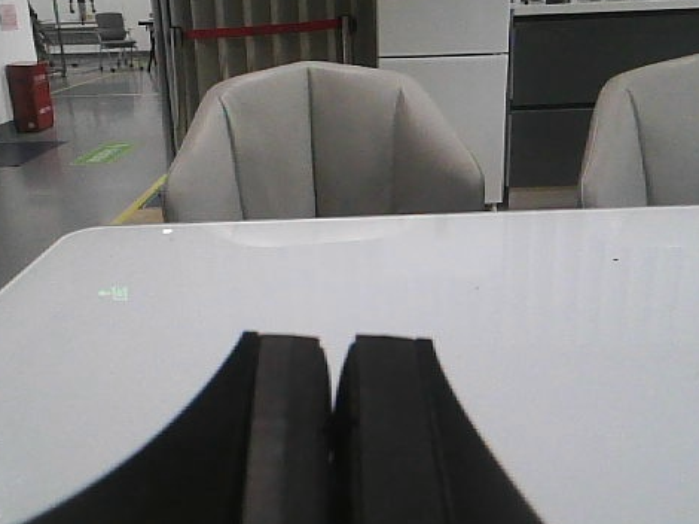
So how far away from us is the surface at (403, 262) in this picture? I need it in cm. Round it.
77 cm
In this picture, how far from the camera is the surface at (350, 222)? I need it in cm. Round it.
92 cm
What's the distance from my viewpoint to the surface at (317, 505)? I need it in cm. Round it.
8 cm
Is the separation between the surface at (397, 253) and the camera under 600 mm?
no
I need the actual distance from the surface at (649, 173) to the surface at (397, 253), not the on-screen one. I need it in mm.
501 mm
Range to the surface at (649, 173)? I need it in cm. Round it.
109 cm
